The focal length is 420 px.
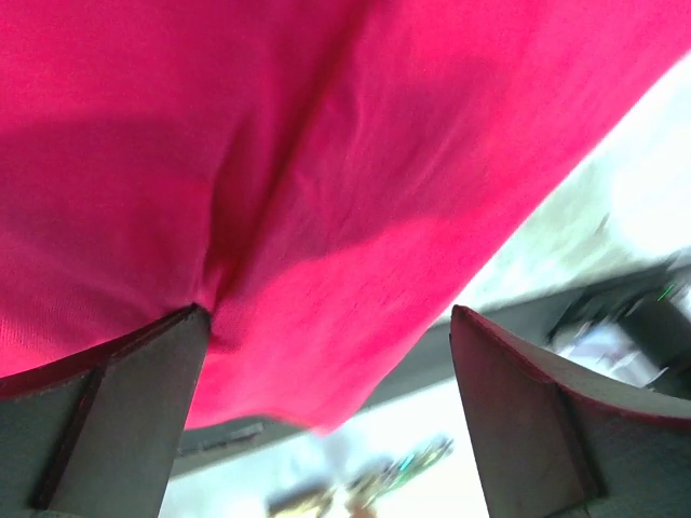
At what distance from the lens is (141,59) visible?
79 mm

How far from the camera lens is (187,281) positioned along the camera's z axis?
12.5cm

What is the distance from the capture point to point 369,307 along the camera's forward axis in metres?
0.176

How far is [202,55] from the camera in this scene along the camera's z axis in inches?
3.24

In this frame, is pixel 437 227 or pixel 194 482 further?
pixel 194 482

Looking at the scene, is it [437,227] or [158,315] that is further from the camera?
[437,227]

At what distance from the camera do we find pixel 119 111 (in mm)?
85

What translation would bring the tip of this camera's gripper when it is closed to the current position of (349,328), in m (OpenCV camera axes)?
(0.008, 0.011, 0.033)

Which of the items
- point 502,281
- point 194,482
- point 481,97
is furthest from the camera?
point 194,482

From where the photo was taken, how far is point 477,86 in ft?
0.374

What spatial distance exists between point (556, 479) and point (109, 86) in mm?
109

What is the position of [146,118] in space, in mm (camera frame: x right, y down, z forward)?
(-41, -30, 88)

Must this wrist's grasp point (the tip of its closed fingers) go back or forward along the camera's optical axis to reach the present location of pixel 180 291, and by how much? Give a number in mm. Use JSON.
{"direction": "back", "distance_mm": 22}

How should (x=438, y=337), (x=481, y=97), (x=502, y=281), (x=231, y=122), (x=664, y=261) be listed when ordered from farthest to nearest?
(x=664, y=261), (x=438, y=337), (x=502, y=281), (x=481, y=97), (x=231, y=122)

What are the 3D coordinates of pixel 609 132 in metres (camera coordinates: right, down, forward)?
(0.098, -0.048, 0.154)

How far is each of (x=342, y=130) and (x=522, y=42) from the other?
0.052m

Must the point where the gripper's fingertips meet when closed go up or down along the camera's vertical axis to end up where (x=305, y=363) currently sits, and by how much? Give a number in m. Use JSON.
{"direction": "down", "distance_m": 0.028}

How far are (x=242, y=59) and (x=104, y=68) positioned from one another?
0.026m

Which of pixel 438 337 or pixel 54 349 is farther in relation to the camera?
pixel 438 337

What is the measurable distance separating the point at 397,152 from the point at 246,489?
40.3 cm

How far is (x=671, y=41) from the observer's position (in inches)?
5.08

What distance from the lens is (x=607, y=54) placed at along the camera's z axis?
0.122 meters

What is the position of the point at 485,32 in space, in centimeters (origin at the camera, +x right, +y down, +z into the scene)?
(3.4, -5.6, 10.2)

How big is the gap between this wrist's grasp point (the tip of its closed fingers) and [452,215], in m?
0.057

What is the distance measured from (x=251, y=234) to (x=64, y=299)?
0.053 m

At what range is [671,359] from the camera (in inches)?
13.68

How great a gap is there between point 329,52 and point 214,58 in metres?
0.025
